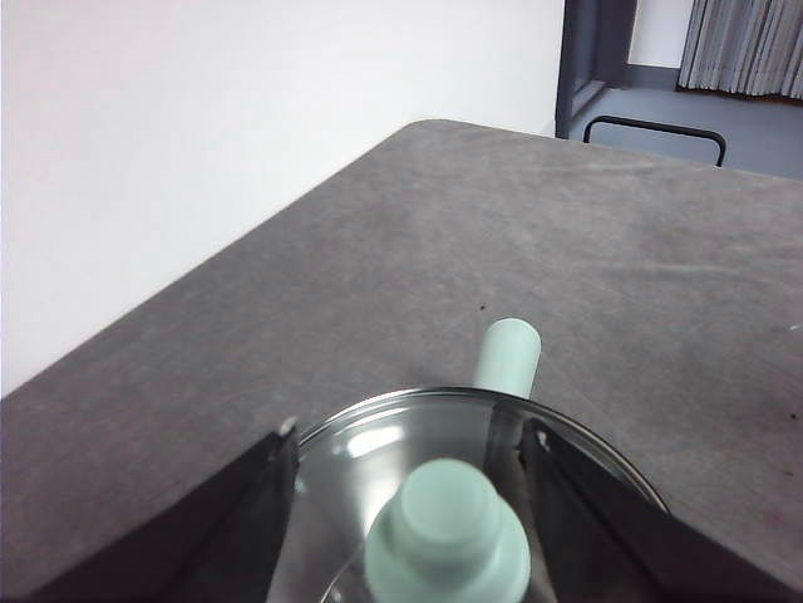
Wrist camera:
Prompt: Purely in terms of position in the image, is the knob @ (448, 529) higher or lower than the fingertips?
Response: Lower

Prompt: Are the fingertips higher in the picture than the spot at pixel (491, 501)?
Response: Yes

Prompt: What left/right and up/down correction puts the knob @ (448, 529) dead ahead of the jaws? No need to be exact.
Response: Right by 9 millimetres, down by 43 millimetres

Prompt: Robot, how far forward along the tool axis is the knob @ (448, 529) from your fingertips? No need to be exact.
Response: ~21 millimetres

